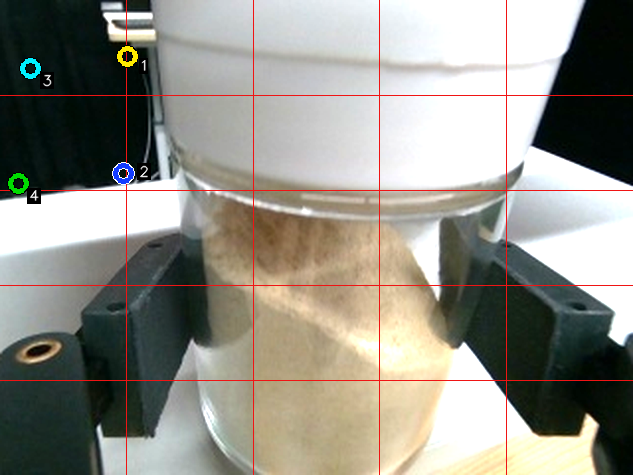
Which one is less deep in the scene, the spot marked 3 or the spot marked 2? Looks like the spot marked 3.
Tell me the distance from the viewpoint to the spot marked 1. Looks like 5.6 ft.
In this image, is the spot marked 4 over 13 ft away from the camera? no
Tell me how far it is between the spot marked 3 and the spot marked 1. Roughly 1.2 ft.
